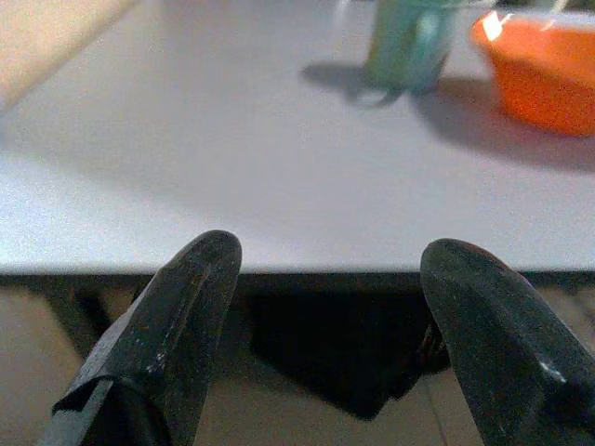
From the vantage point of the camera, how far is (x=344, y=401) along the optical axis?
32.42 inches

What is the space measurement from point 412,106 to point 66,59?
331 mm

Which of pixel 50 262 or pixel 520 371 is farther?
pixel 50 262

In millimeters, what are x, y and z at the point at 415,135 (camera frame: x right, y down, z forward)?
(86, -68, 282)

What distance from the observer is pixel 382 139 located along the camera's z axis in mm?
273

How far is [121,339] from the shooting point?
60 mm

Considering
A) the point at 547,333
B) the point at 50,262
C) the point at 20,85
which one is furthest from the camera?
the point at 20,85

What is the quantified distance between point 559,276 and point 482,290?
0.543ft

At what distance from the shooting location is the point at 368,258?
187 mm

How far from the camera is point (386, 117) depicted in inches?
11.66

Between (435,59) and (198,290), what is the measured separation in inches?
13.06

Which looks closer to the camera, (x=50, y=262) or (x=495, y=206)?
(x=50, y=262)

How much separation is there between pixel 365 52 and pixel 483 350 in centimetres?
38.1

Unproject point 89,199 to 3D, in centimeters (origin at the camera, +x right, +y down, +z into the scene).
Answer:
(-11.7, -1.4, 20.6)

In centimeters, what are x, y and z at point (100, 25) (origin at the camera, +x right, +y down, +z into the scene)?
(-21.4, -21.3, 39.6)

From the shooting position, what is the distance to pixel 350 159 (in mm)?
251

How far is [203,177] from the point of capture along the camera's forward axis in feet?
0.729

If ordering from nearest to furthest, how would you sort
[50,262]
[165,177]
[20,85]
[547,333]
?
[547,333]
[50,262]
[165,177]
[20,85]

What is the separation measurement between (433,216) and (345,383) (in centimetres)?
68.9

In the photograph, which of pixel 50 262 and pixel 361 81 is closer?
pixel 50 262

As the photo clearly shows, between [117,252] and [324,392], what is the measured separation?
2.466ft

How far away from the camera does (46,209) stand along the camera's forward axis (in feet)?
0.652

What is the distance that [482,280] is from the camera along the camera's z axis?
0.075 meters
